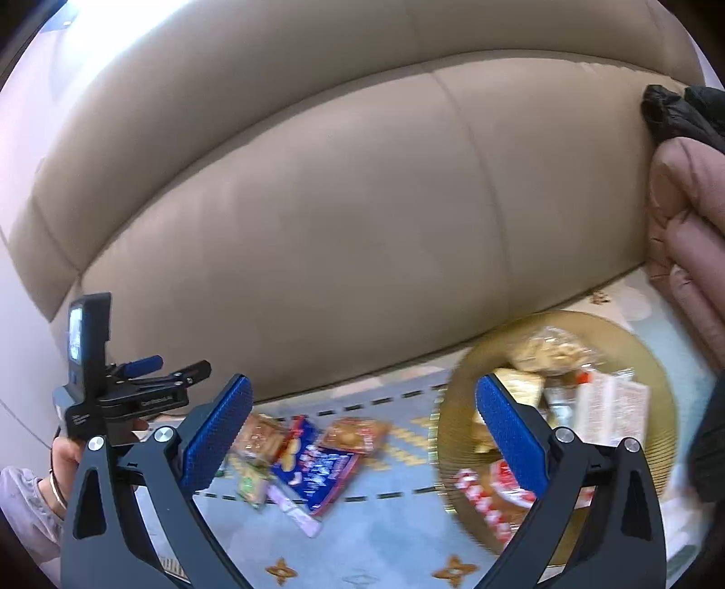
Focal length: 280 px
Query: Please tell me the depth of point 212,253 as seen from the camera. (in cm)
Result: 28.6 centimetres, roughly.
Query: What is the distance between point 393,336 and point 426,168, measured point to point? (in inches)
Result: I get 7.2 inches.
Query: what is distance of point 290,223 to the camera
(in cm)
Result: I'd estimate 26.7 centimetres.
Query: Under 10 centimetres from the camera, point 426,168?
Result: No.
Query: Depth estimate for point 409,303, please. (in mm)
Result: The depth is 291 millimetres.
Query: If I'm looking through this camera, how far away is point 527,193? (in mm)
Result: Close to 229 millimetres.
